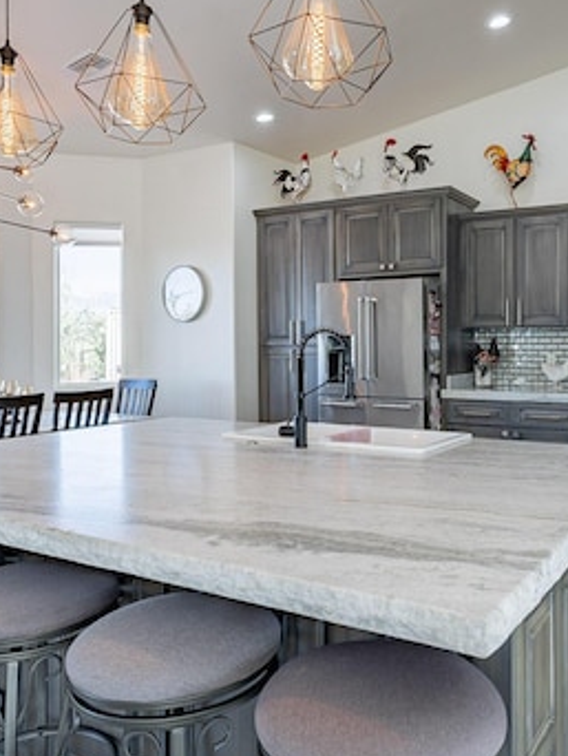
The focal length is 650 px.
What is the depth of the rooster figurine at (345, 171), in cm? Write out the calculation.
Endpoints: (339, 151), (340, 192)
Physical span ≈ 34.7 cm
Span in the image = sqrt((340 - 339)^2 + (192 - 151)^2) = 41 px
Depth = focal length * physical span / span in the image = 650 * 34.7 / 41 = 550.1 cm
